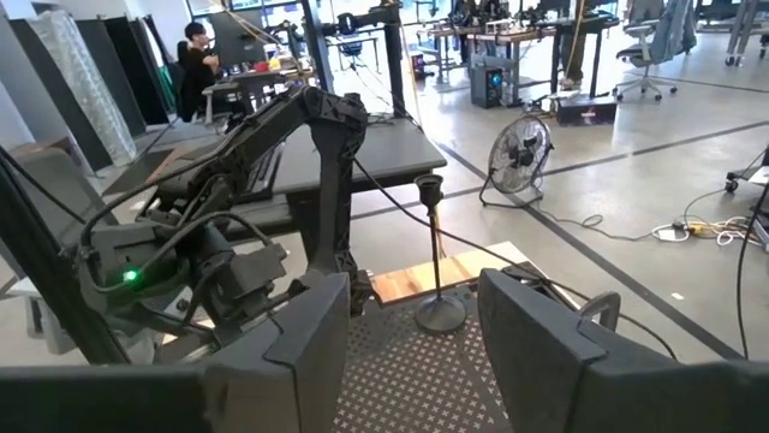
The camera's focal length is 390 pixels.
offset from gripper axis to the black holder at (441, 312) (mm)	70 to the right, then 242 down
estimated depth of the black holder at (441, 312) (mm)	517
